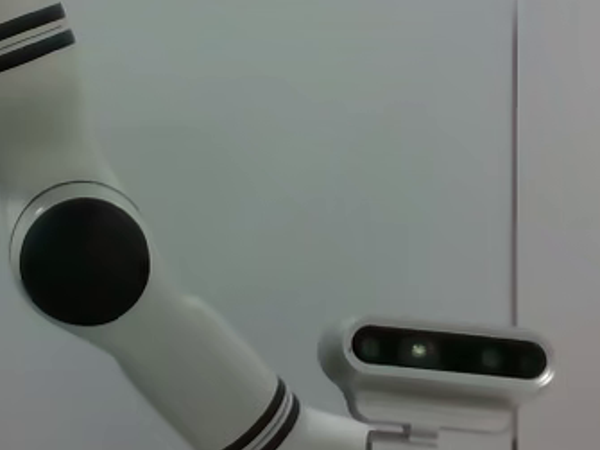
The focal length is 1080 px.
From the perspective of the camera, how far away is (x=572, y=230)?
777 mm

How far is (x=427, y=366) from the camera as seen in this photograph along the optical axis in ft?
1.618

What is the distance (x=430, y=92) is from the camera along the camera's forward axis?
0.771 metres

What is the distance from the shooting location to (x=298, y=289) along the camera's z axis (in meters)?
0.778

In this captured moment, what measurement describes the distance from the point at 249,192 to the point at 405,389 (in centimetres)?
31.1

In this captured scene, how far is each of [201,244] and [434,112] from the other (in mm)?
190

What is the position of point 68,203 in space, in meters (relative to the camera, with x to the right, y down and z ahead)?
(-0.104, -0.010, 0.481)

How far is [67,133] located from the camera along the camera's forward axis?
19.64 inches

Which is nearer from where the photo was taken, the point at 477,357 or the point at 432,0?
the point at 477,357

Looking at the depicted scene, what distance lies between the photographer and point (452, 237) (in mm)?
777

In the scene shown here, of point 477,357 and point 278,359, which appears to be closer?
point 477,357

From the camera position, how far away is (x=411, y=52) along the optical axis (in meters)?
0.769

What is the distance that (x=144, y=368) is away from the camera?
49.5cm

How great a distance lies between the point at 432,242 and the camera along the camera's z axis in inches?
30.59

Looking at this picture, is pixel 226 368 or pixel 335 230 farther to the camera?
pixel 335 230

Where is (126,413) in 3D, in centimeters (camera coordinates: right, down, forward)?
(-12.6, 13.6, 78.3)

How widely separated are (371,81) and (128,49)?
0.176 meters

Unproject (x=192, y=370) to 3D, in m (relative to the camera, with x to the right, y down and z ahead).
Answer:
(-0.049, 0.067, 0.496)

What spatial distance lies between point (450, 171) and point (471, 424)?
302mm

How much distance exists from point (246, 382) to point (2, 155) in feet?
0.511

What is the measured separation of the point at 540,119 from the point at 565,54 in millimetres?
47
